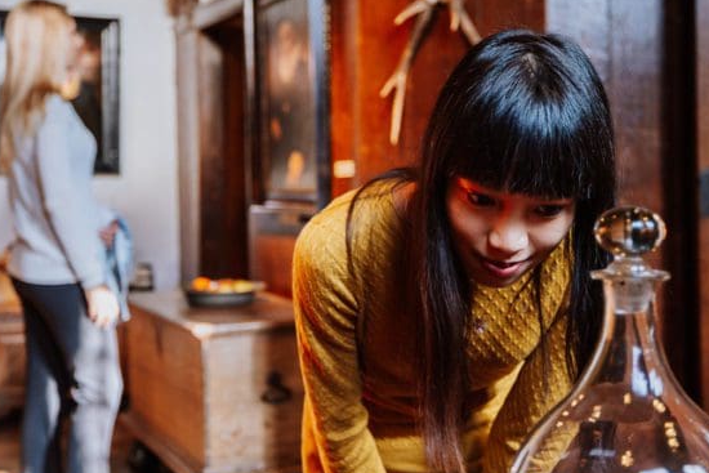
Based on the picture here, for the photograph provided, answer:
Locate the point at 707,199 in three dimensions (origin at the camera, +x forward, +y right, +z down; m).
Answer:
(3.16, 1.11, -0.12)

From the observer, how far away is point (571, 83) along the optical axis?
3.40 feet

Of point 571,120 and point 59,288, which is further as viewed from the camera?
point 59,288

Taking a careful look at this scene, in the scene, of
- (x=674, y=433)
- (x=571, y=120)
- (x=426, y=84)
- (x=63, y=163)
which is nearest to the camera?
(x=674, y=433)

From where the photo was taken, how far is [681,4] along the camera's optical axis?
10.8 ft

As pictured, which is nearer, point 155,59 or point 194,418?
point 194,418

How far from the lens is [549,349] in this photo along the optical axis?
1307mm

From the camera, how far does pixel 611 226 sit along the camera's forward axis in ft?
2.16

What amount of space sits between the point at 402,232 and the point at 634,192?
7.18 ft

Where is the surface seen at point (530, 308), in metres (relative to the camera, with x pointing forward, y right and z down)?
(1.32, 0.23, 0.09)

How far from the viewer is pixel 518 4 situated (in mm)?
3294

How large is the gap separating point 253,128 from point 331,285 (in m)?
3.34

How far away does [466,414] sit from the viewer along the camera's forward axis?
1.50m

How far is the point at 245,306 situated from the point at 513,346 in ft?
7.76

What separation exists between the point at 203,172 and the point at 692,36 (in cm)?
316

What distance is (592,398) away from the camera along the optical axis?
0.74m

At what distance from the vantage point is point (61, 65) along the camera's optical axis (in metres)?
2.95

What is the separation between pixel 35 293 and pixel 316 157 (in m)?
1.29

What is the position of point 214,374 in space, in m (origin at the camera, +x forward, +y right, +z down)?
(3.17, -0.44, 0.43)

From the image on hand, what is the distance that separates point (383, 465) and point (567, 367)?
0.33 m

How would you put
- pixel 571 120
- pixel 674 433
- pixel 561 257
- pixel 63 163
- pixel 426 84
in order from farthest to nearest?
pixel 426 84, pixel 63 163, pixel 561 257, pixel 571 120, pixel 674 433

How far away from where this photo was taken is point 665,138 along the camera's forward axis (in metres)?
3.31

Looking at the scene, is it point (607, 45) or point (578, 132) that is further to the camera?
point (607, 45)
